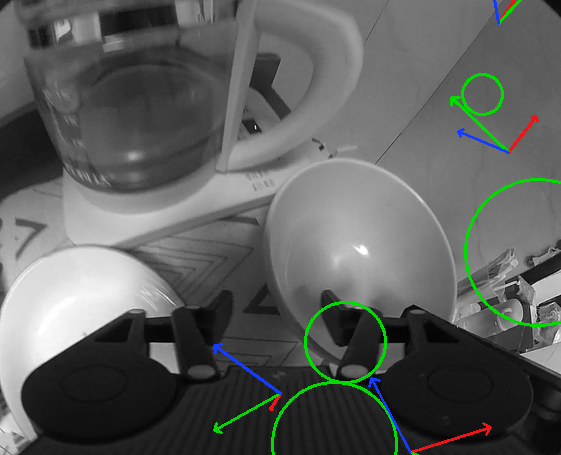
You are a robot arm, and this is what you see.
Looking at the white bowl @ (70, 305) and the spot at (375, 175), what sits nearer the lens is the white bowl @ (70, 305).
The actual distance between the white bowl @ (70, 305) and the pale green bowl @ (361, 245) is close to 22.6 centimetres.
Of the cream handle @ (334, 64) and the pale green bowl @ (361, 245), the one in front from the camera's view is the cream handle.
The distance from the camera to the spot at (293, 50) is 30.6 centimetres.
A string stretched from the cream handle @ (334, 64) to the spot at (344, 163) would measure 8.1 centimetres.
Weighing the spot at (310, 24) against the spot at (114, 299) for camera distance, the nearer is the spot at (310, 24).
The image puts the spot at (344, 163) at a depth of 18.0 centimetres.
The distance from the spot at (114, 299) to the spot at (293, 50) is 36.9 centimetres.
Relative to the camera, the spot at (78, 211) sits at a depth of 14.4 centimetres.
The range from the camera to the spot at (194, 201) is 17.7 centimetres.
